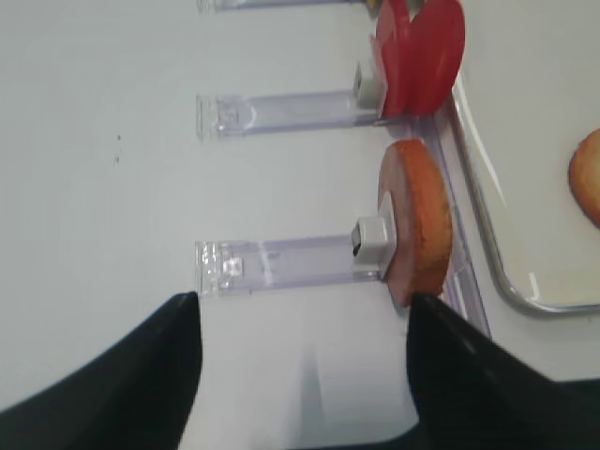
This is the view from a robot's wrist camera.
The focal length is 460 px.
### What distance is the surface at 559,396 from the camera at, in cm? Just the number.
7.2

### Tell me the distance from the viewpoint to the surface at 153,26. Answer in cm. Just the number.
41.7

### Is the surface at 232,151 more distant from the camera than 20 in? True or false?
false

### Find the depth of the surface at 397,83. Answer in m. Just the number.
0.318

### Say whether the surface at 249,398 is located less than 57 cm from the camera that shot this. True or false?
true

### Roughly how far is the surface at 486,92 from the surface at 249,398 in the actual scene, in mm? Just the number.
299

